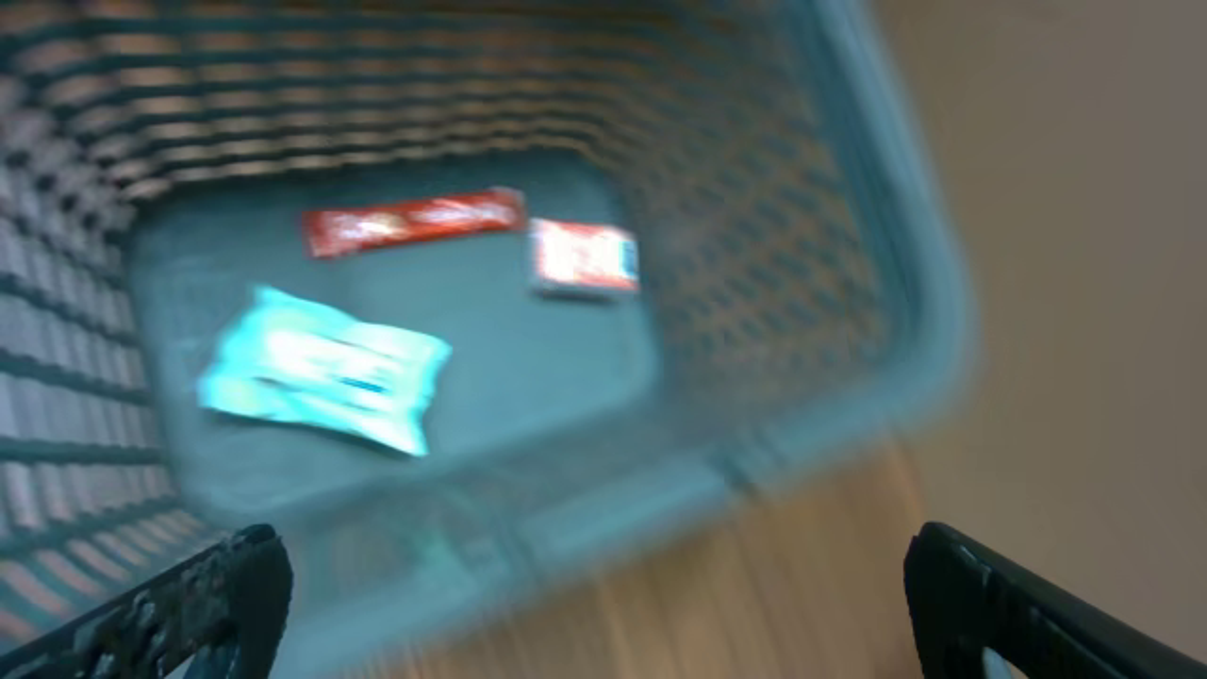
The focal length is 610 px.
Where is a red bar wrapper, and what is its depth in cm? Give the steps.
Pixel: (346, 232)
Endpoints: (308, 236), (523, 209)
Apparent size = √((523 - 308)² + (236 - 209)²) = 217 px
Physical size ≈ 16.1 cm
Distance = focal length · physical size / apparent size = 610 · 16.1 / 217 = 45.3 cm
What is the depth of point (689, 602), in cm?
51.2
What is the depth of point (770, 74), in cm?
36.7
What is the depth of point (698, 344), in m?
0.469
